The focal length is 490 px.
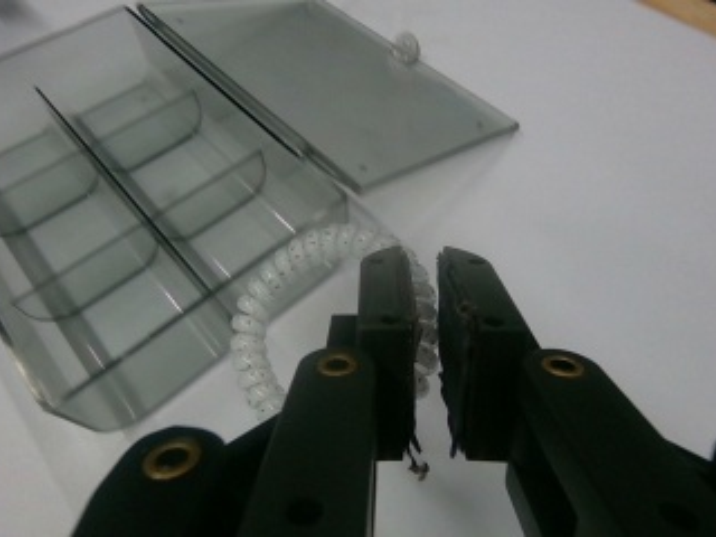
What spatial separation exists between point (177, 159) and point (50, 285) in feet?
0.285

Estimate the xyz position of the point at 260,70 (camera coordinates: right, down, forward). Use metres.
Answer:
(-0.060, -0.122, 0.301)

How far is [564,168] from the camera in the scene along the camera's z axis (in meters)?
0.254

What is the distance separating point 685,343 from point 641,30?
230 millimetres

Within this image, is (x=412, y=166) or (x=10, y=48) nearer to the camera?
(x=412, y=166)

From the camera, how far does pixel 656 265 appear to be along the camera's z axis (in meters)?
0.222

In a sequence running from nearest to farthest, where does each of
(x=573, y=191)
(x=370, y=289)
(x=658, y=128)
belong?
1. (x=370, y=289)
2. (x=573, y=191)
3. (x=658, y=128)

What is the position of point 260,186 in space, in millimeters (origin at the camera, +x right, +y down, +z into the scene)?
(-49, -41, 248)

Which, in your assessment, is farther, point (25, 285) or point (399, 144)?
point (399, 144)

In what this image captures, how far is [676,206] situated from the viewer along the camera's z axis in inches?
9.45

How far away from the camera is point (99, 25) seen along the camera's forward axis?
254 millimetres

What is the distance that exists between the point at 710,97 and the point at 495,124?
5.34 inches

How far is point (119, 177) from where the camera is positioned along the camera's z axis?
0.834 ft

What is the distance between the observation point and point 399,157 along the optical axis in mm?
260

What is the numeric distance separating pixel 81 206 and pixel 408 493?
0.667 feet

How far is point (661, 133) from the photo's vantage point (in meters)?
0.267

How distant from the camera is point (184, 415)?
19.0cm
